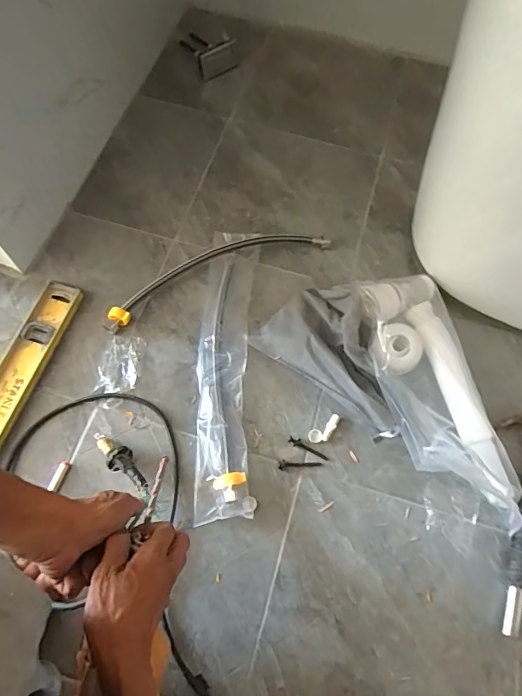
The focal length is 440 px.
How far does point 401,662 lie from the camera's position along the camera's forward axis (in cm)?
51.5

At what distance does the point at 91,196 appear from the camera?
0.758m

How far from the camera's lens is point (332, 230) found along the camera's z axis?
777 millimetres

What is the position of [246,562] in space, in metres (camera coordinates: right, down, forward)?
(-0.018, 0.268, 0.555)

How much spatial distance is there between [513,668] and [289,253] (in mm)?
622

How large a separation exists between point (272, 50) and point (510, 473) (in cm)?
87.3

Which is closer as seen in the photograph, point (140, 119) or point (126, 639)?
point (126, 639)

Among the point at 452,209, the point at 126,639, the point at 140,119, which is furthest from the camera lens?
the point at 140,119

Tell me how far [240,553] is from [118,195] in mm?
592

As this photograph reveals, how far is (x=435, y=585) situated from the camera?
54.3 cm

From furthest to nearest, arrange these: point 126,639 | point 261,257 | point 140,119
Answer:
point 140,119, point 261,257, point 126,639

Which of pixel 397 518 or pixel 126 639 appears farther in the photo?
pixel 397 518

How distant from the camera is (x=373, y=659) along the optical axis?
0.516 m

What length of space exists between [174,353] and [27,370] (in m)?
0.206

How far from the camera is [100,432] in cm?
61.2

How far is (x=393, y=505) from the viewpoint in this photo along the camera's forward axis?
0.586 meters

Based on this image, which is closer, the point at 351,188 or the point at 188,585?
the point at 188,585

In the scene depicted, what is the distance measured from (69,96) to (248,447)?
640 mm

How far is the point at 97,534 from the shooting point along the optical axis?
0.405 metres

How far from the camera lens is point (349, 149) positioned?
81.7 centimetres

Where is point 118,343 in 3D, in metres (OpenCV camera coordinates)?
(-0.211, -0.006, 0.657)

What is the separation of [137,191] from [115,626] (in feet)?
2.064

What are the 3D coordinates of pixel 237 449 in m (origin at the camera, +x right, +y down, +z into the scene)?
(-0.032, 0.136, 0.597)
